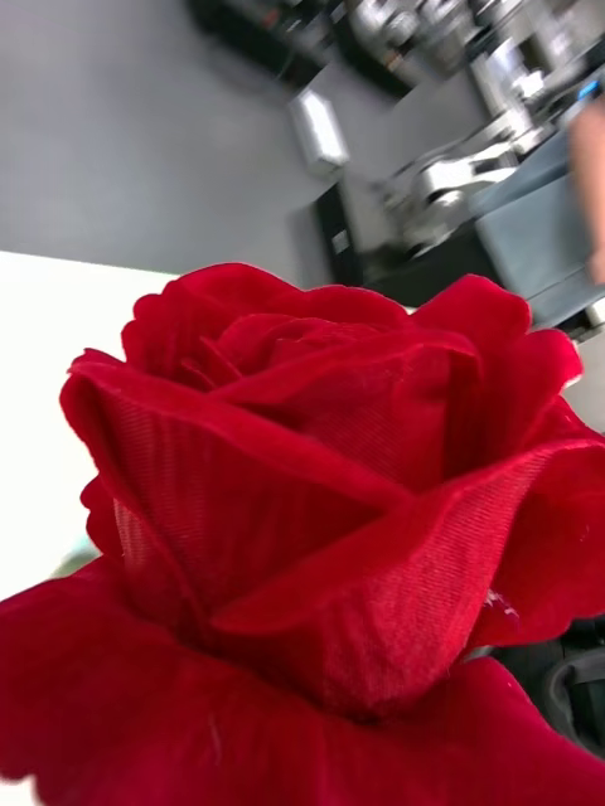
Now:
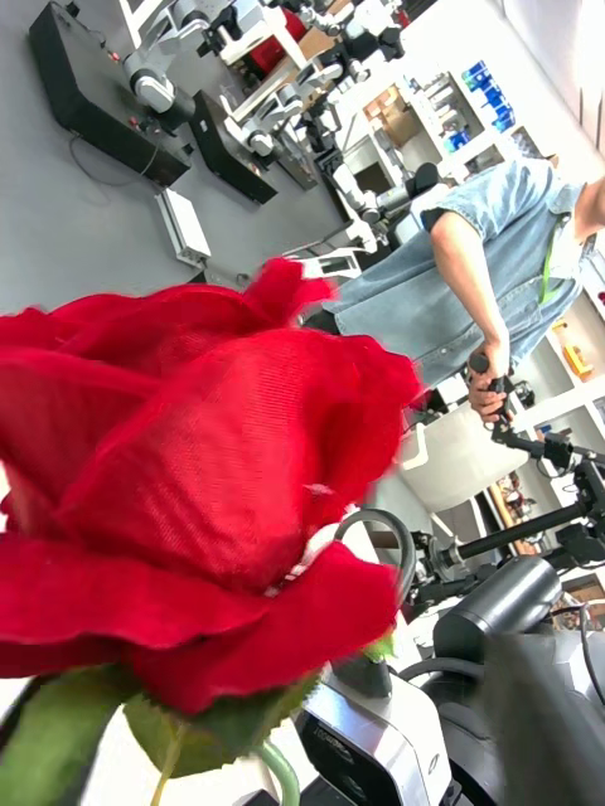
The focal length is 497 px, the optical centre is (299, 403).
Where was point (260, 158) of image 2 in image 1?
[395, 48]
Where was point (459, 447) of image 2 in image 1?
out of view
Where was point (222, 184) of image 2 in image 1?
[356, 81]
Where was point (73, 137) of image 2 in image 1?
[213, 42]
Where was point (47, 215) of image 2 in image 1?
[191, 129]
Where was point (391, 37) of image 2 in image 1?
out of view
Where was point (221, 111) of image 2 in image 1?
out of view
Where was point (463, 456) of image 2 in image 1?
out of view
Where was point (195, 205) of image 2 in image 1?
[329, 108]
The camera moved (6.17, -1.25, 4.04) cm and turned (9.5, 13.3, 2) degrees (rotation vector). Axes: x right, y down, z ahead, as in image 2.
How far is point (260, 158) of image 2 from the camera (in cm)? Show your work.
In image 1: (395, 48)
Lens distortion: too large to triangulate
Depth by eye: about 381.0 cm
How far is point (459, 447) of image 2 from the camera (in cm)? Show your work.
In image 1: out of view, so can't triangulate
Depth by eye: about 198.1 cm
